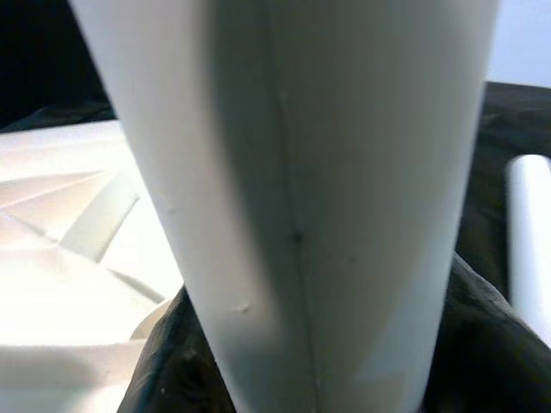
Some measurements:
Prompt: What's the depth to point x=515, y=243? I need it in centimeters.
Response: About 19.8 centimeters.

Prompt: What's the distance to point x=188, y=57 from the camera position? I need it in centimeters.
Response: About 4.7 centimeters.

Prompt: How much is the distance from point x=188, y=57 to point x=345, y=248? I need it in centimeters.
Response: About 3.6 centimeters.

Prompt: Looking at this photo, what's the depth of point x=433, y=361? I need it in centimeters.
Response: About 6.3 centimeters.

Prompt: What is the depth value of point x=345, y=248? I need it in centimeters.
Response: About 5.5 centimeters.

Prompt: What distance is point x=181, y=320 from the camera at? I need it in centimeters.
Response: About 6.4 centimeters.

